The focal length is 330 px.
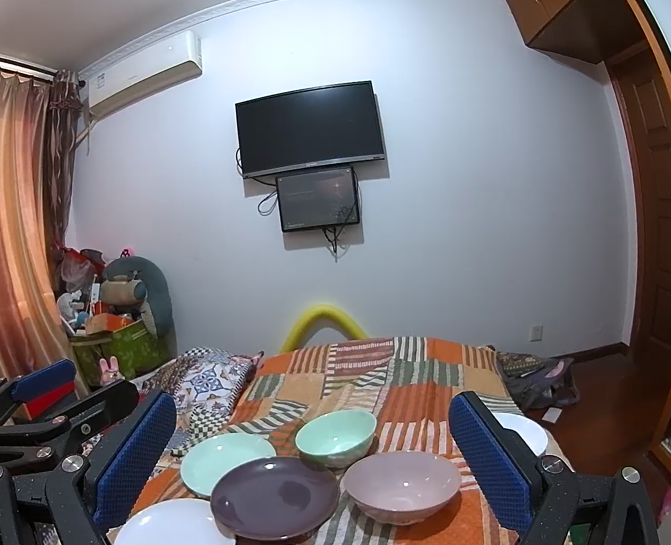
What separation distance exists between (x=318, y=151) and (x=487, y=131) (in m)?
0.934

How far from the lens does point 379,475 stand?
1.340 ft

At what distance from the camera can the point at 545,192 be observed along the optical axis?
156.5cm

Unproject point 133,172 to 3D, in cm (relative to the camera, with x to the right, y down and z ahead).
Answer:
(-124.3, -66.0, 169.8)

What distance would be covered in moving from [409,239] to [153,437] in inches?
64.88

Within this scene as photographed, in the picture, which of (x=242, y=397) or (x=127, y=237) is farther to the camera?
(x=127, y=237)

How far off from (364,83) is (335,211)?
2.292ft

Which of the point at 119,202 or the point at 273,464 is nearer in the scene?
the point at 273,464

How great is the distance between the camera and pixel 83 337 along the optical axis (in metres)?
1.344

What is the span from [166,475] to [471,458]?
63.4 cm

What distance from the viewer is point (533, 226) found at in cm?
159.8

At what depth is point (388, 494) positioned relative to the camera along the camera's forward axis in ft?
1.273

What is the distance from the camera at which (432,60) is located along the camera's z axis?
4.912ft

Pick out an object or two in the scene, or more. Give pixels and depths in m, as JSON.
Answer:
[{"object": "purple plate", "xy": [275, 498], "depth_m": 0.394}]

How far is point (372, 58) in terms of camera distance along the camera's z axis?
4.985ft

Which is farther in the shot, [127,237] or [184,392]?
[127,237]

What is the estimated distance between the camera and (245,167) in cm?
157.8

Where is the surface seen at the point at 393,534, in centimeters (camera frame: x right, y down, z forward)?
(8.0, 31.9, 30.4)
